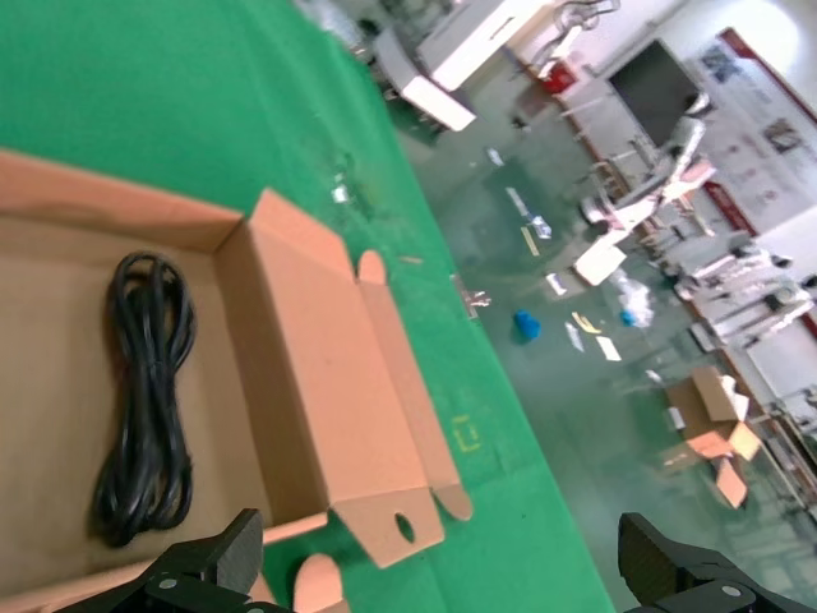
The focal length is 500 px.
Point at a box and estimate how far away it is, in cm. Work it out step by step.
Location: (712, 434)
Edge pixels: (685, 379), (730, 452)
Size in the image = √((730 - 685)² + (452 - 379)²) = 86 px
Actual size ≈ 60.6 cm
Distance = focal length · actual size / size in the image = 500 · 60.6 / 86 = 352.3 cm
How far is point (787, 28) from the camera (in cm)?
584.3
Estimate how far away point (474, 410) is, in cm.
60.0
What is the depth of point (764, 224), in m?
5.86
